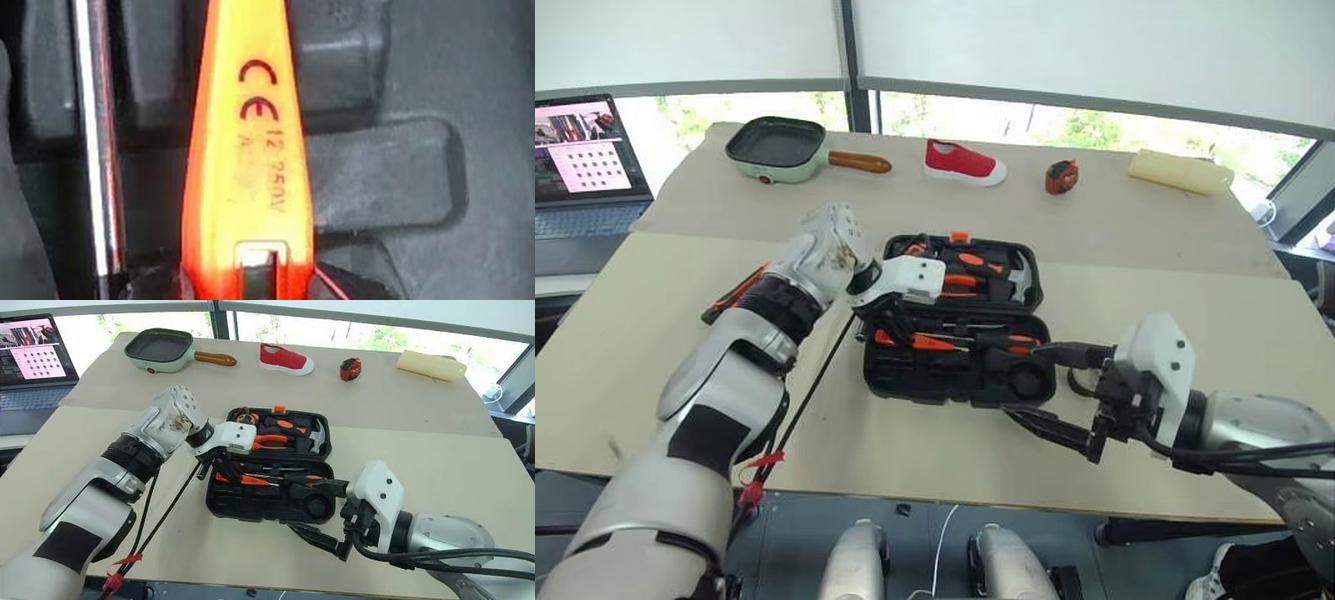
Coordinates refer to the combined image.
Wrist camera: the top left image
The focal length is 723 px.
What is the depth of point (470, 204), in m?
0.124
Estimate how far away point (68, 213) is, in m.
0.112
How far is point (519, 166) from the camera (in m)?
0.124
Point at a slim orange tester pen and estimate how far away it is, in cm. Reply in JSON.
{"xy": [246, 268], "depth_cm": 9.2}
